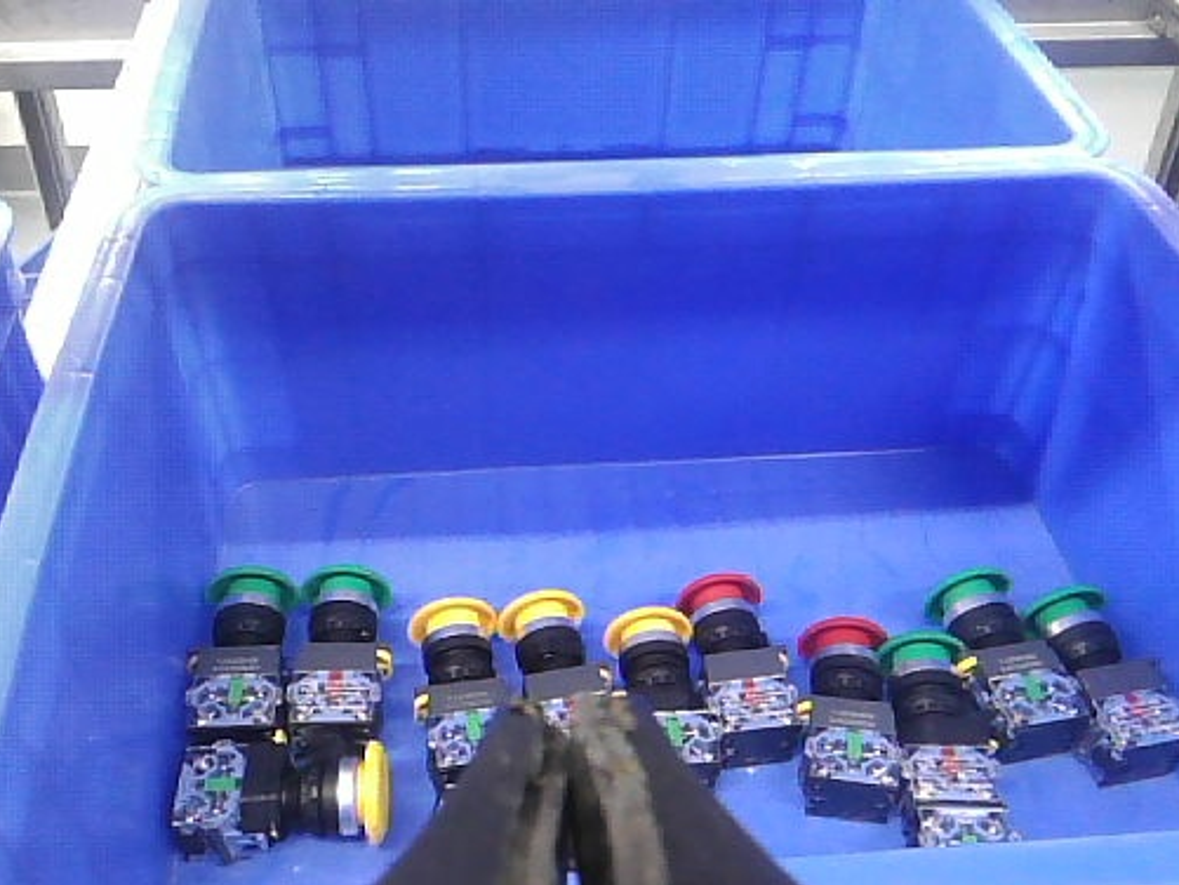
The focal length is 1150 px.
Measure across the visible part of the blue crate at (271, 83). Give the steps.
True span ≈ 42.4 cm
Edge pixels: (158, 89), (1045, 63)
Span in the image = √((1045 - 158)² + (89 - 63)²) = 887 px
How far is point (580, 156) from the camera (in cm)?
80.9
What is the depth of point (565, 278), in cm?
50.4
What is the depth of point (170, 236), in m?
0.468
